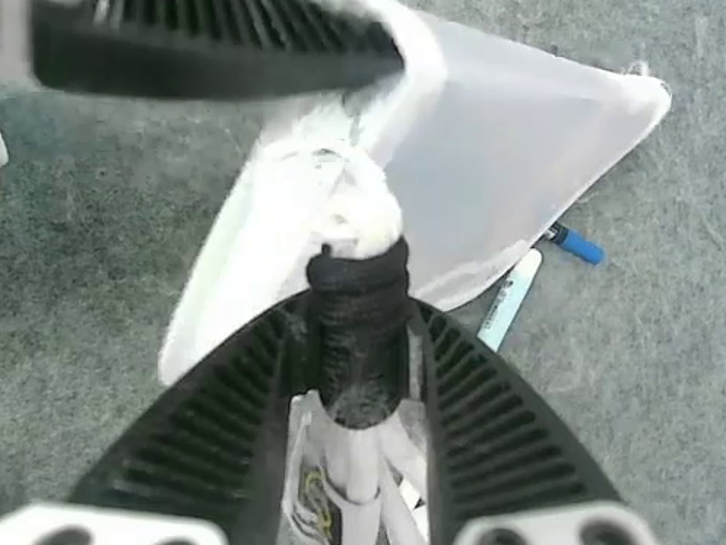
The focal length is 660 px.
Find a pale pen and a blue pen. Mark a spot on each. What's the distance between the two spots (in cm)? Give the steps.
Pale pen: at (510, 294), depth ≈ 34.2 cm
Blue pen: at (577, 249), depth ≈ 35.5 cm
Difference across the image ≈ 4.4 cm
Depth difference = 35.5 - 34.2 = 1.3 cm
Straight-line distance = √(difference across the image² + depth difference²) = √(4.4² + 1.3²) = 4.6 cm
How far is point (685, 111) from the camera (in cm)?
38.2
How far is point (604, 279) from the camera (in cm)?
35.9
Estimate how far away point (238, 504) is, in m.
0.084
